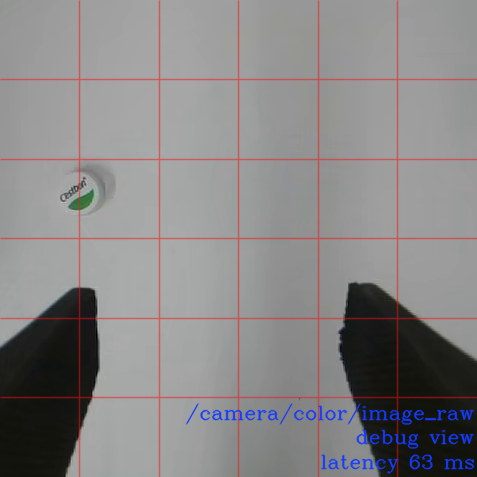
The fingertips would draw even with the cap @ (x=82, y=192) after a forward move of 22 cm.
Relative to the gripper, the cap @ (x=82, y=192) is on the left.
